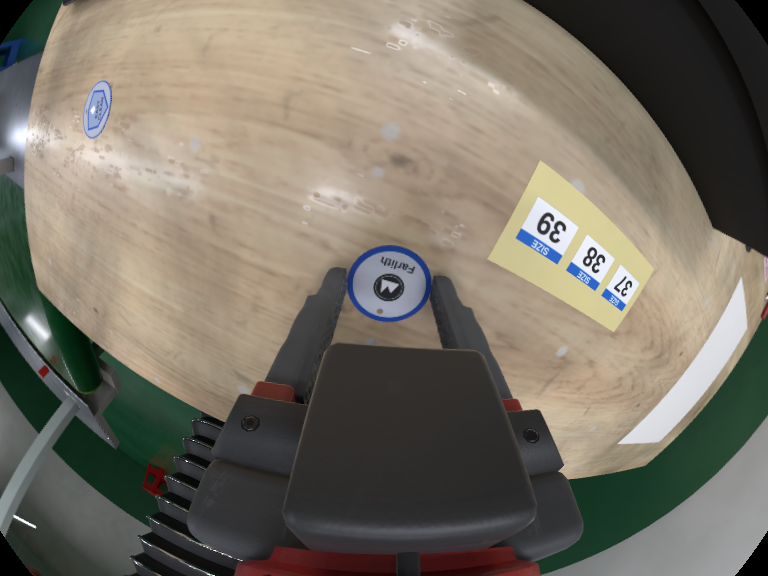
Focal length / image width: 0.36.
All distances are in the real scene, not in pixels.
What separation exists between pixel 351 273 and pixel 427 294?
0.049 m

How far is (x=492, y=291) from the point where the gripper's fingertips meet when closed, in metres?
0.068

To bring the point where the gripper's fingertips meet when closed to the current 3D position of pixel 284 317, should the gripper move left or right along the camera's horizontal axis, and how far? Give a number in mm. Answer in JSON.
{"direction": "left", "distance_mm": 72}

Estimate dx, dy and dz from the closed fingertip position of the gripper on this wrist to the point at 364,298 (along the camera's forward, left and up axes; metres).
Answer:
(0.003, 0.015, -0.009)

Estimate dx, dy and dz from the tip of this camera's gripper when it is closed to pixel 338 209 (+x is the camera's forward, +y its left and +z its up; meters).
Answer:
(-0.020, 0.029, 0.041)

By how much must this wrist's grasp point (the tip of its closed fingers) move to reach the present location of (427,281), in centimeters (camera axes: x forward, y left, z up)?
(-0.2, -2.4, 0.1)

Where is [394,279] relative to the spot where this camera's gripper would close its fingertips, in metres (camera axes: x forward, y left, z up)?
(-0.003, -0.003, 0.003)

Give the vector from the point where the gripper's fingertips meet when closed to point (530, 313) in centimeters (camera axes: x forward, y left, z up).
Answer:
(0.9, -10.2, -2.1)

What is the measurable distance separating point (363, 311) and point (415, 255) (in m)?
0.050

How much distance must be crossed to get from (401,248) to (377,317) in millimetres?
49

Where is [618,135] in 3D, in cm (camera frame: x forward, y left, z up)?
(11.5, -15.8, 10.3)

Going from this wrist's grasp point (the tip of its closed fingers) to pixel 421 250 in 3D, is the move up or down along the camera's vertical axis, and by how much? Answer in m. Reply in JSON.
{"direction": "up", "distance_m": 0.019}

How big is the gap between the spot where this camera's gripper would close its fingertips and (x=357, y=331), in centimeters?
4.2

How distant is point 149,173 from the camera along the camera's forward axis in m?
0.132

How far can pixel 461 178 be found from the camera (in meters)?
0.139

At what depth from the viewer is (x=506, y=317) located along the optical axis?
179 millimetres

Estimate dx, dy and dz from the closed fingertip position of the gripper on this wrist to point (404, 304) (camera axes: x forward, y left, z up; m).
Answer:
(0.005, -0.010, -0.013)

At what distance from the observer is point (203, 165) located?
13.3cm

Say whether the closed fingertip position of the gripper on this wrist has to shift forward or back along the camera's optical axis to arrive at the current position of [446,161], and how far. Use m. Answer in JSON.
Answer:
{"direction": "back", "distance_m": 0.034}

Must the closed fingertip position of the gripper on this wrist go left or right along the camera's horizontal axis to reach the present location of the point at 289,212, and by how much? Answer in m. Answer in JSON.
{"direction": "left", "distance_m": 0.058}
